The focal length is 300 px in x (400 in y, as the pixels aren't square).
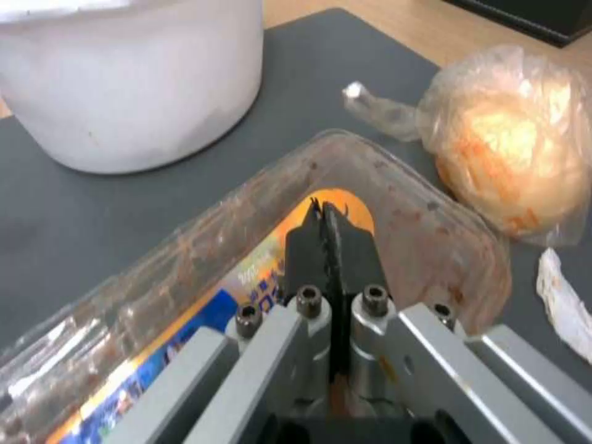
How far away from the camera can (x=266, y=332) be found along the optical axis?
79 mm

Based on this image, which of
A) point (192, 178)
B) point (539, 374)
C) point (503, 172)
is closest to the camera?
point (539, 374)

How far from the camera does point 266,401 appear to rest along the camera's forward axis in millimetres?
66

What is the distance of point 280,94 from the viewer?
26.4 cm

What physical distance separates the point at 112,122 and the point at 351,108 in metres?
0.17

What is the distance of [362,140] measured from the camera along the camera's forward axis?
0.682 ft

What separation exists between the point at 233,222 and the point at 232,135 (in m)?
0.07

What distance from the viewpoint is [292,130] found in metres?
0.24

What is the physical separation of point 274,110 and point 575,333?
0.21 m

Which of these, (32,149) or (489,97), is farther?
(32,149)

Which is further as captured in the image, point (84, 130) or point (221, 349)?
point (84, 130)

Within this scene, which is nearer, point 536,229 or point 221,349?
point 221,349

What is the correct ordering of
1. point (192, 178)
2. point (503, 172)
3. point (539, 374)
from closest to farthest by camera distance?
1. point (539, 374)
2. point (503, 172)
3. point (192, 178)

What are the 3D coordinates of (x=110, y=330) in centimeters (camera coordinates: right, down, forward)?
(-9.4, 4.0, 14.9)

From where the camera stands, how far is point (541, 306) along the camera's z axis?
145 mm

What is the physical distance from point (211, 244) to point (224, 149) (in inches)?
2.95

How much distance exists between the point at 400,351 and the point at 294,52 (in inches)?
10.83

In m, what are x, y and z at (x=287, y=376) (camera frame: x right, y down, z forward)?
(-0.003, 0.029, 0.077)

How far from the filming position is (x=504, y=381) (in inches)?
2.87

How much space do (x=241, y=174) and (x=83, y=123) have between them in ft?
0.33

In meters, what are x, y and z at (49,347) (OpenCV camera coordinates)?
(-0.122, 0.045, 0.147)

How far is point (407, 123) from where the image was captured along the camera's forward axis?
21.9cm

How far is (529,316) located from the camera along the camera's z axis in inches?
5.61
